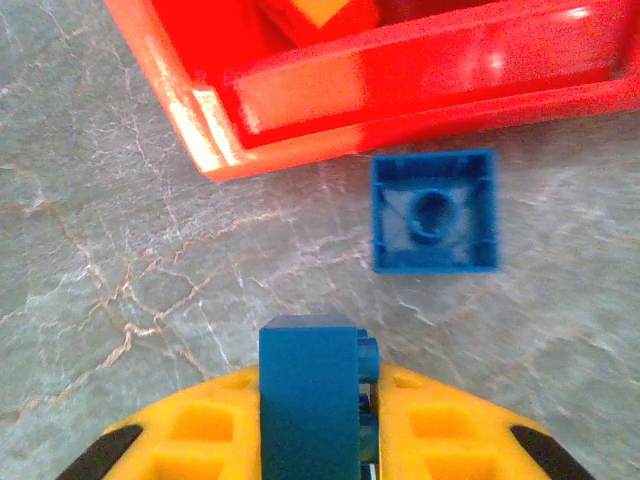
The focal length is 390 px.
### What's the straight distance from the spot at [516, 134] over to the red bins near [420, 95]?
That's roughly 4.7 cm.

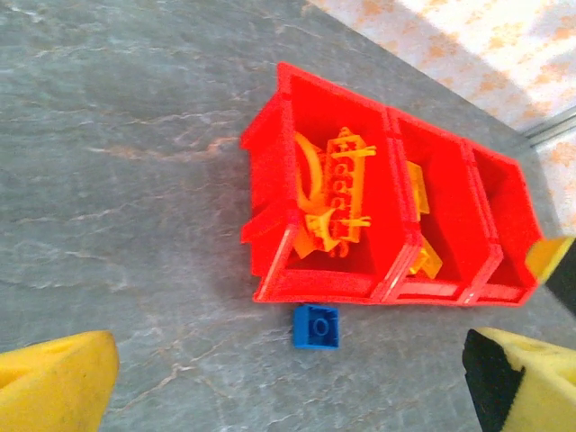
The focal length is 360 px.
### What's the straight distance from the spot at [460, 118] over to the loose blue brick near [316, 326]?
That's roughly 48.2 cm.

